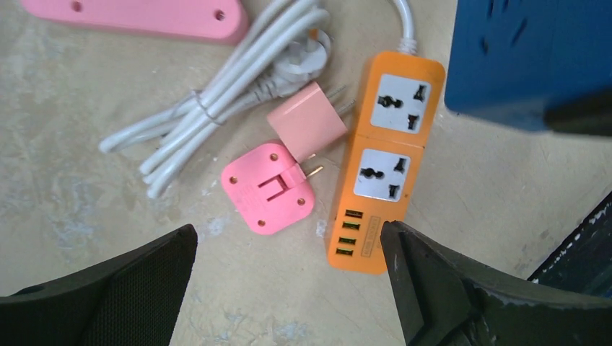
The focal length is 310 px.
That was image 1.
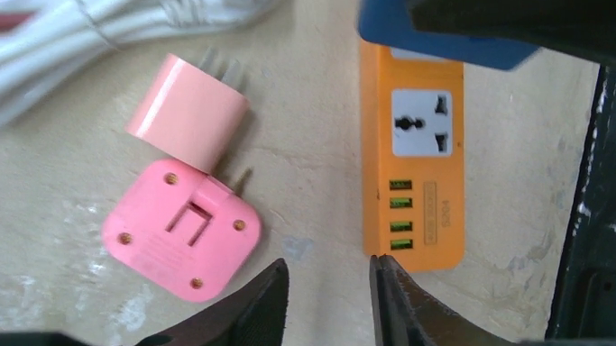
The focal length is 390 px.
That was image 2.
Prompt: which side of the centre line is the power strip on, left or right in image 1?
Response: Right

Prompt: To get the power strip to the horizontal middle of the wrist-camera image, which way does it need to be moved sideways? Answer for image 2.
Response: Left

